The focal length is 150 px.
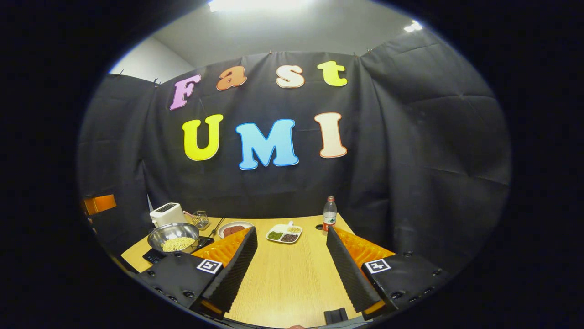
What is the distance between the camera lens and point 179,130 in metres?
0.80

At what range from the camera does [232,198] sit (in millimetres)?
849

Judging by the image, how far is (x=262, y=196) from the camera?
33.64 inches

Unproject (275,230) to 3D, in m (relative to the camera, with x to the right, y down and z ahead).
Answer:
(-0.088, 0.359, 0.680)

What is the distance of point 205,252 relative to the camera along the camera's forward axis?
3.16 inches

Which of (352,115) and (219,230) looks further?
(352,115)

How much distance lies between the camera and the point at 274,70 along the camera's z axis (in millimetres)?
789

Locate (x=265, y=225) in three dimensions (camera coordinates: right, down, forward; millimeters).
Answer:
(-156, 369, 771)

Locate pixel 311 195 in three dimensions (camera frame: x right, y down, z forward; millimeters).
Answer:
(113, 185, 862)

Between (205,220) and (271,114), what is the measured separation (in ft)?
2.76

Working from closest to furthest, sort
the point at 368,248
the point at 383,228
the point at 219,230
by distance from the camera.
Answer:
the point at 368,248
the point at 219,230
the point at 383,228

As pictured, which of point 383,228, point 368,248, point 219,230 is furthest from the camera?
point 383,228

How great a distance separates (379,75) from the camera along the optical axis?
24.80 inches

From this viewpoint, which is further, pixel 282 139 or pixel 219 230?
pixel 282 139

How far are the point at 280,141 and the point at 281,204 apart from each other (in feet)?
1.40

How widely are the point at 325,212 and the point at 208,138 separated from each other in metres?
0.85

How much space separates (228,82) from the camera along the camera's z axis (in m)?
0.79

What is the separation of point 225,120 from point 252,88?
0.30m

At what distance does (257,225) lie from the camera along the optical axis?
769 millimetres

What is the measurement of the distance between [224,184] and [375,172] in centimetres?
93.3

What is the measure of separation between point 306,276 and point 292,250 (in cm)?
17.3

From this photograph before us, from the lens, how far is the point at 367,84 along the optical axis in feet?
2.41
